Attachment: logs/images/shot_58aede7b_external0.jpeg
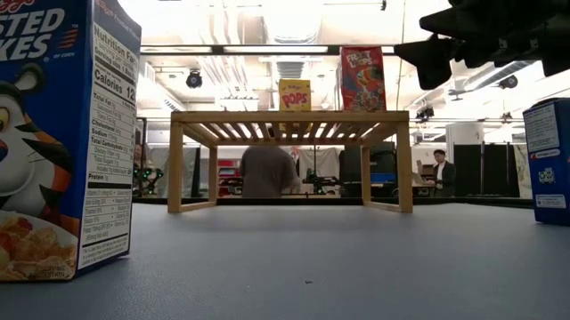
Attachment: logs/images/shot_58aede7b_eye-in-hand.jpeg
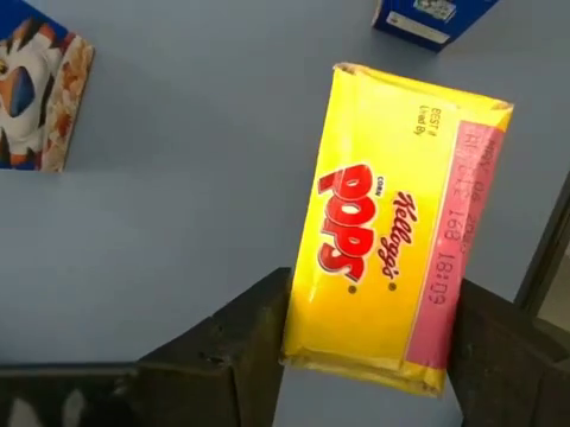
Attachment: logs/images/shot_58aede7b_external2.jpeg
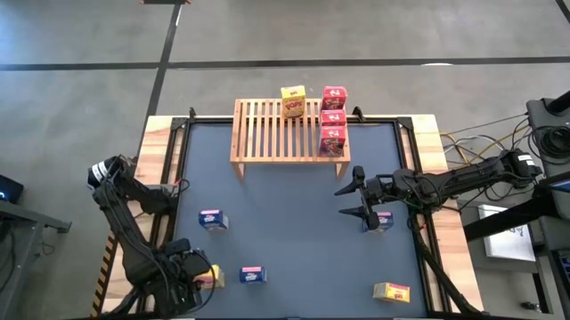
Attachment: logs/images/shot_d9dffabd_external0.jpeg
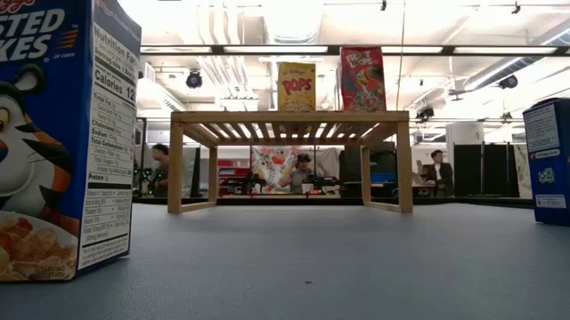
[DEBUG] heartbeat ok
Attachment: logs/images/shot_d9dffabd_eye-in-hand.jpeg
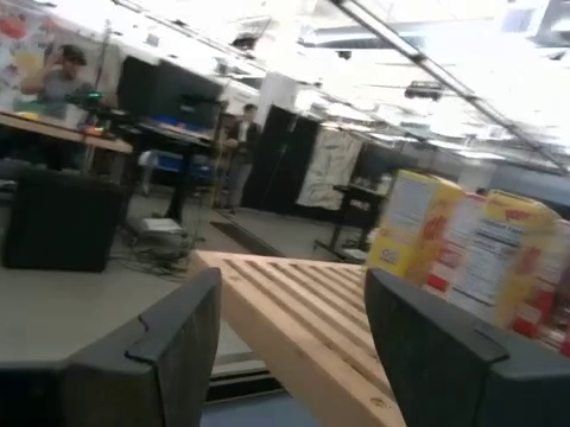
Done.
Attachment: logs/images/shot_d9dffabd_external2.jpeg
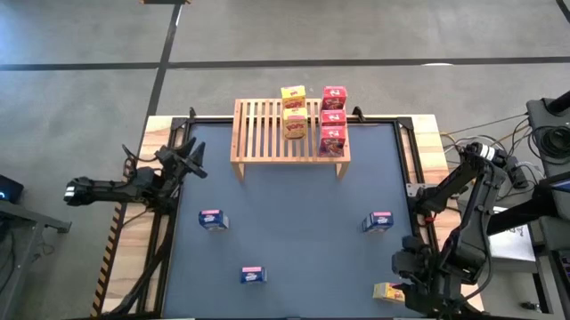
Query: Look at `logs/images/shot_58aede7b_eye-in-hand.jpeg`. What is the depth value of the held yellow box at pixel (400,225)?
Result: approx. 82 mm
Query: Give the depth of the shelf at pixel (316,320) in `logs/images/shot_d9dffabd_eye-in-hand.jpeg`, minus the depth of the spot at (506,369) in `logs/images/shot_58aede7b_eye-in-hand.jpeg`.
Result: 198 mm
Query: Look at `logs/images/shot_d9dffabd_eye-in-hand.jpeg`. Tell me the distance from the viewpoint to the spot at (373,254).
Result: approx. 396 mm
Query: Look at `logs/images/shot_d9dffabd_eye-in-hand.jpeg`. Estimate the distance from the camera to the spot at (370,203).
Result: approx. 4611 mm
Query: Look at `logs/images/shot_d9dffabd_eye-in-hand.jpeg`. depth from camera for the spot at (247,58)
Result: approx. 5177 mm
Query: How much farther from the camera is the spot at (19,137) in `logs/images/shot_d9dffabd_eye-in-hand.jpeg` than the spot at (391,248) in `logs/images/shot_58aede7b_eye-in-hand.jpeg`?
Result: 2738 mm
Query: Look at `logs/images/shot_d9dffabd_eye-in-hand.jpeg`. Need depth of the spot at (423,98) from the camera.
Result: approx. 5085 mm
